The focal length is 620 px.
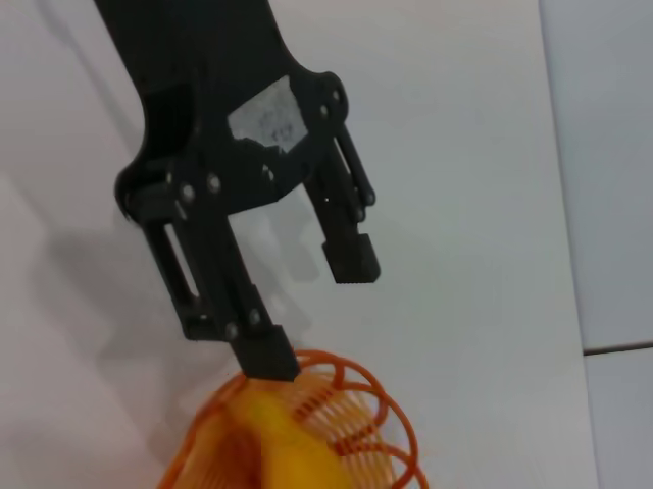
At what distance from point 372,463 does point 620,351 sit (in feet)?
0.726

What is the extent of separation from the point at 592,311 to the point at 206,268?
35.2 centimetres

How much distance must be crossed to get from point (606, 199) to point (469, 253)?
12.5cm

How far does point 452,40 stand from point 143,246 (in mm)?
267

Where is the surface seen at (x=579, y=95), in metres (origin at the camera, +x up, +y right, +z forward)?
(0.113, 0.184, 0.466)

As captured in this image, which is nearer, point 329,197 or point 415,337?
point 329,197

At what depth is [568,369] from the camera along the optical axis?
0.404 m

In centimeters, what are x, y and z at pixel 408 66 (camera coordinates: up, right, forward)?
(11.2, 4.7, 38.7)

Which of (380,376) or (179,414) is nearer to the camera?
(179,414)

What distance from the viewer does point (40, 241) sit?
23.5 cm

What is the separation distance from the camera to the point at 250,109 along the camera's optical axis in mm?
149

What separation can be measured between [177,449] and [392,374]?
0.118 metres

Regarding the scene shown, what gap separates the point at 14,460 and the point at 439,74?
31.9 cm

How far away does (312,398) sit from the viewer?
10.11 inches

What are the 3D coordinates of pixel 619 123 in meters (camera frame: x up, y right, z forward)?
(0.085, 0.200, 0.436)

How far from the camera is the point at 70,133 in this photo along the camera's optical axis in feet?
0.827

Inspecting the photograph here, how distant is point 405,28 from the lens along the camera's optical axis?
395 millimetres

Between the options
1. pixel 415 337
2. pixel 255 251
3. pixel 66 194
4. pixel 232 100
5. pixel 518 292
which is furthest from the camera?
pixel 518 292

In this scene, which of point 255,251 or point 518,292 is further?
point 518,292

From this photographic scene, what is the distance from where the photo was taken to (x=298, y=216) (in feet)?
1.011

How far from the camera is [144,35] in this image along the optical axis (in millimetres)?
139

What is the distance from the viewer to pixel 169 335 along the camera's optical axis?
0.255 m

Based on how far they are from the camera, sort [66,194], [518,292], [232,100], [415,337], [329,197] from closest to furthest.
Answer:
1. [232,100]
2. [329,197]
3. [66,194]
4. [415,337]
5. [518,292]
